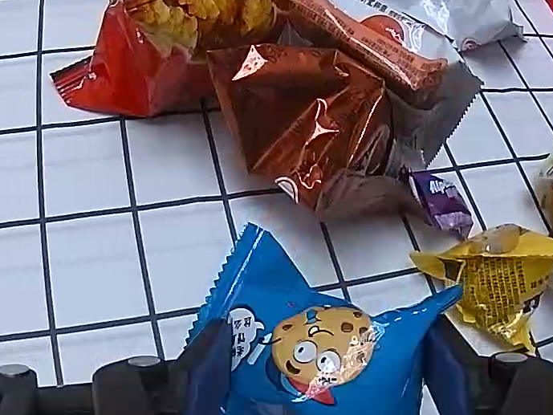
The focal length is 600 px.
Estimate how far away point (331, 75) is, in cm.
22.7
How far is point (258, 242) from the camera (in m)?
0.18
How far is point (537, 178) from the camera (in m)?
0.29
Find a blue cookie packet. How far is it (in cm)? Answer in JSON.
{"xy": [314, 360], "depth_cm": 14.0}
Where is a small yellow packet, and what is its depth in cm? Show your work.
Location: (505, 266)
Edges: (411, 254), (540, 295)
Span in pixels = sqrt((540 - 411)**2 + (295 - 254)**2) = 135 px
Actual span ~ 5.6 cm
Distance = focal length * actual span / span in pixels = 600 * 5.6 / 135 = 24.9 cm
